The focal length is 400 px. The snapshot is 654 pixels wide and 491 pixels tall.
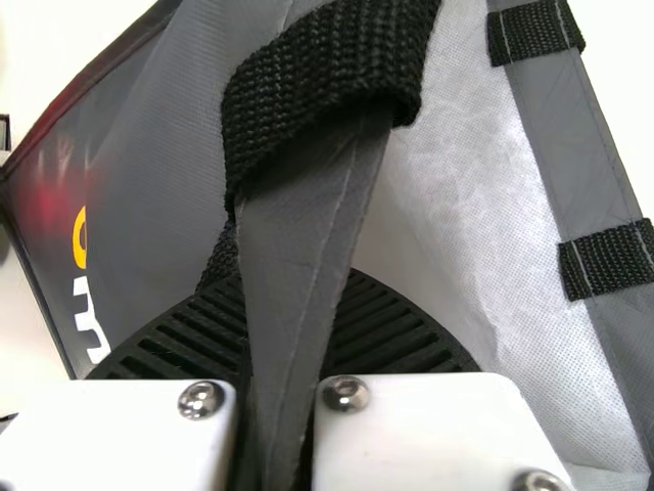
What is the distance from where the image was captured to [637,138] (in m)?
0.380

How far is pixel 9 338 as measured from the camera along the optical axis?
348mm

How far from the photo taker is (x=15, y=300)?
0.356 m

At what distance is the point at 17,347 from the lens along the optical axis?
1.149 ft
